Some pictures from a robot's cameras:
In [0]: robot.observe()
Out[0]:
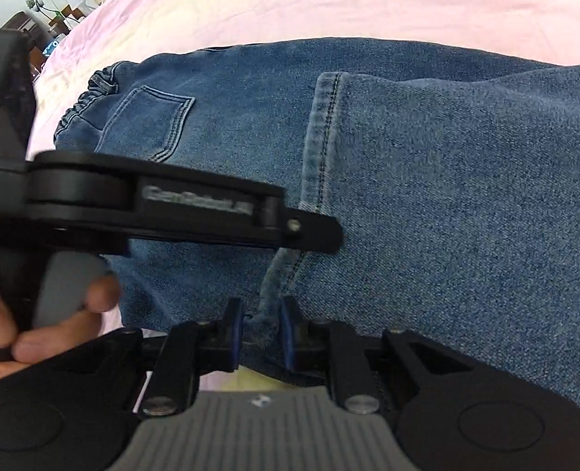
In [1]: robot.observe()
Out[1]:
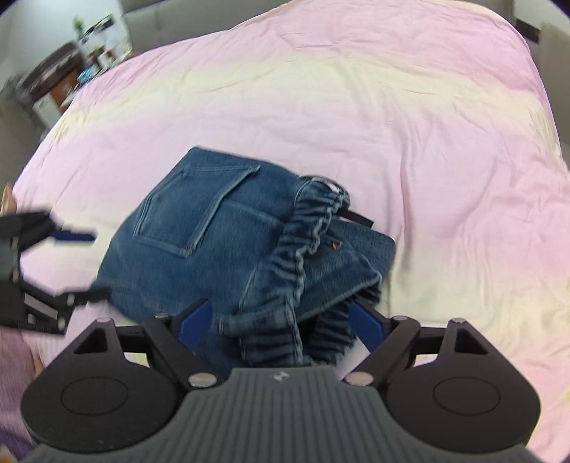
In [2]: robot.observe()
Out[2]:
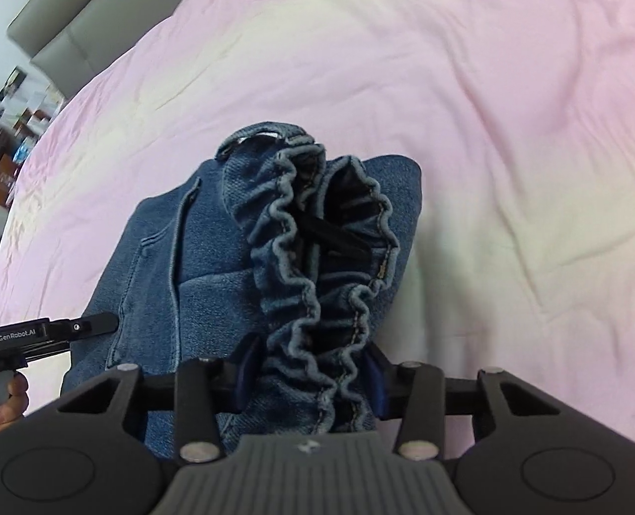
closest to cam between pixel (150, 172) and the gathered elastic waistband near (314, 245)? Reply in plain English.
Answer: In this photo, of pixel (150, 172) and the gathered elastic waistband near (314, 245), the one closer to the camera is the gathered elastic waistband near (314, 245).
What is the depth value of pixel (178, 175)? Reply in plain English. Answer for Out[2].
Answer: The depth of pixel (178, 175) is 494 millimetres.
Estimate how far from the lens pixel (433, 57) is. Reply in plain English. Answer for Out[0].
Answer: In camera coordinates, pixel (433, 57) has a depth of 170 millimetres.
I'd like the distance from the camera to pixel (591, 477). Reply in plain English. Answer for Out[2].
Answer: Along the camera's viewing axis, pixel (591, 477) is 41 millimetres out.
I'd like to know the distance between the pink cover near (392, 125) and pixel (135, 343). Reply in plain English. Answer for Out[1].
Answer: Pixel (135, 343) lies at a distance from the pink cover near (392, 125) of about 453 millimetres.
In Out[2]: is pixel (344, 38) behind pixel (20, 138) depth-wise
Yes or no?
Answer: No.
